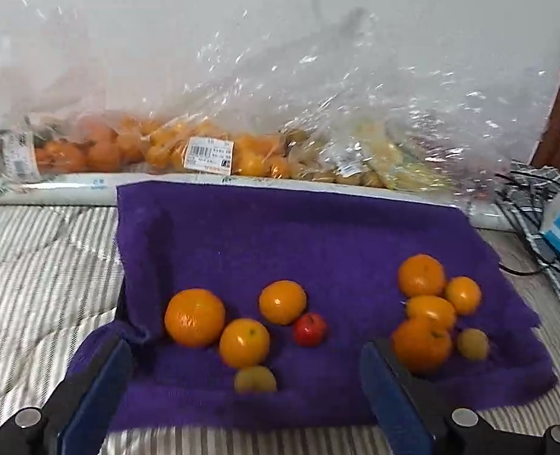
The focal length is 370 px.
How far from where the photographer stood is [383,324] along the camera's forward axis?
0.287 meters

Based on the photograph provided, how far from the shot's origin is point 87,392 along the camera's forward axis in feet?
0.245

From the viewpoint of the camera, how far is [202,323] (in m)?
0.233

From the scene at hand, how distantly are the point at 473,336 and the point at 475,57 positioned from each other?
0.441 metres

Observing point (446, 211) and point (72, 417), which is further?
point (446, 211)

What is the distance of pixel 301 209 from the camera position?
0.358 metres

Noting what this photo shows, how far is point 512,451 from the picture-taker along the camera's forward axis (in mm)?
61

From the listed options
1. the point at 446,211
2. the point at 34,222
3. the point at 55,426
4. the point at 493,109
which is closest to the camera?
the point at 55,426

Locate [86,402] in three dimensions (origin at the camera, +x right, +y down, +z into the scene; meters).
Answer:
(-0.045, 0.041, 0.072)

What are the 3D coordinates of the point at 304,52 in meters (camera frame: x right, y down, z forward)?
(0.032, -0.207, 0.404)

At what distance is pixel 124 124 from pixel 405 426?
1.355 ft

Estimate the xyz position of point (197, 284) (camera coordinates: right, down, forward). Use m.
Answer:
(-0.066, 0.045, 0.289)

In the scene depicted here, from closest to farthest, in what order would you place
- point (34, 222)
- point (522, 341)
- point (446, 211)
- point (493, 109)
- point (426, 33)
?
1. point (522, 341)
2. point (34, 222)
3. point (446, 211)
4. point (426, 33)
5. point (493, 109)

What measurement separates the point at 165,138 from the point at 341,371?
313 mm

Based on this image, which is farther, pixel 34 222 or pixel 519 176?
pixel 519 176

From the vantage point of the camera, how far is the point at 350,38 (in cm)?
42.2

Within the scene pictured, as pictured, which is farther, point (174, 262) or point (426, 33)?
point (426, 33)

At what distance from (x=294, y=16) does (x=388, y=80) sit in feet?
0.459

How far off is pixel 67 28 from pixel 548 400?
0.543 metres

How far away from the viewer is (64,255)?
0.293 metres

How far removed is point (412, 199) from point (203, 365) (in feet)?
0.909

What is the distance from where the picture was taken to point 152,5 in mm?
363

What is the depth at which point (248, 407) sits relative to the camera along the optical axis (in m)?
0.192
